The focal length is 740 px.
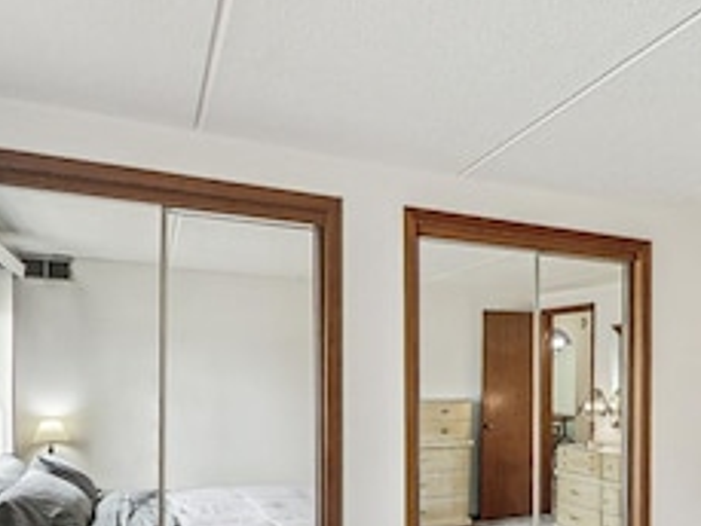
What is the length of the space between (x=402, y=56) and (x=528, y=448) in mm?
2201

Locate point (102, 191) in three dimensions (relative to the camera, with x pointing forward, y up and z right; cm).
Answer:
(336, 23, -86)

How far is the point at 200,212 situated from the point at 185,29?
1.04 meters

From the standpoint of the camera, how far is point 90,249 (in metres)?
3.42

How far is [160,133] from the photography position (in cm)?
343

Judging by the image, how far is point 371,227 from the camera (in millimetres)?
3563

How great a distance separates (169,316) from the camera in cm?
337

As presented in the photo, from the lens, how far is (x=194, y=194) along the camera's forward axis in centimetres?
341

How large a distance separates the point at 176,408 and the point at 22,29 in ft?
4.69

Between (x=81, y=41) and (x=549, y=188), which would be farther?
(x=549, y=188)

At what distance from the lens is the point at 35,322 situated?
11.0 ft

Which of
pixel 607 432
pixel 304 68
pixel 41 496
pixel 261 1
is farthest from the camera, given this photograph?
pixel 607 432

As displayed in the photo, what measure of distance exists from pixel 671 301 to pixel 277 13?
2.65m

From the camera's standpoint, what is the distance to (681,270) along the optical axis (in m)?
3.94

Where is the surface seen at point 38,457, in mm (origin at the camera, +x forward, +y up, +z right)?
(3273, -788, -1124)

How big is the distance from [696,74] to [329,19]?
113 centimetres

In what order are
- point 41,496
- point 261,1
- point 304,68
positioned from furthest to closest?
point 41,496
point 304,68
point 261,1

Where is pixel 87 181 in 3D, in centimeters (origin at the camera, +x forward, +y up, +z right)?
(334, 26, -90)

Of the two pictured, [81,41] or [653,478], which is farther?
[653,478]

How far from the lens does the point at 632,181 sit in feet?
11.6

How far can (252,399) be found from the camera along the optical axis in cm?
338

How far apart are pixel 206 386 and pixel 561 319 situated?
178cm

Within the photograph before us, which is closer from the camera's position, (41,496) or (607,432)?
(41,496)
